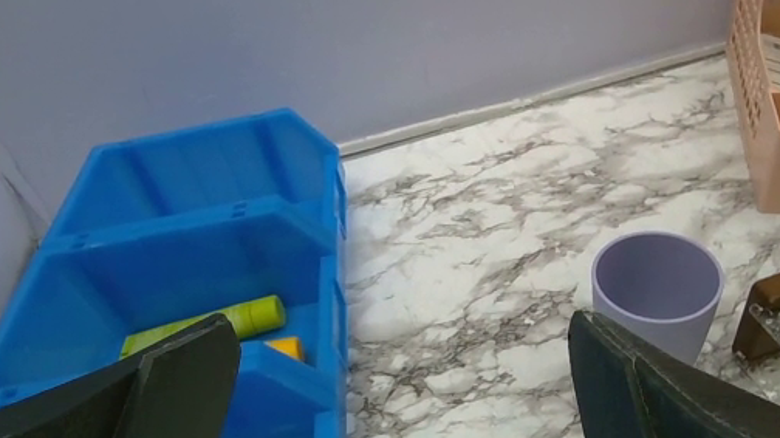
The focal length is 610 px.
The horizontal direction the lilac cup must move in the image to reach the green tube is left.
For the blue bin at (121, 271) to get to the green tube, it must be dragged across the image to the right.
